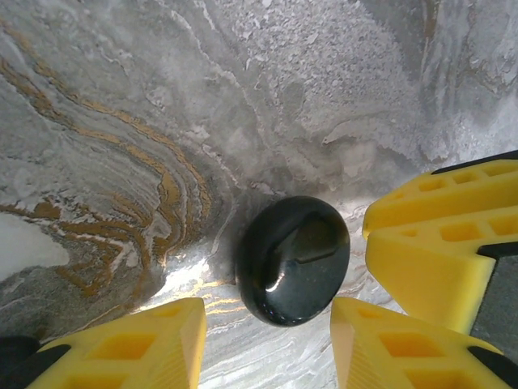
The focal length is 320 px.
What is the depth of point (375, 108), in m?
0.149
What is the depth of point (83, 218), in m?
0.083
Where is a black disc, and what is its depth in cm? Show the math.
Position in the image: (293, 259)
Edge pixels: (262, 320), (322, 201)
Span in pixels = √((322 − 262)² + (320 − 201)²) = 133 px
True span ≈ 4.8 cm
Distance = focal length × true span / span in pixels = 320 × 4.8 / 133 = 11.5 cm
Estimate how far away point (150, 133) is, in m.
0.089
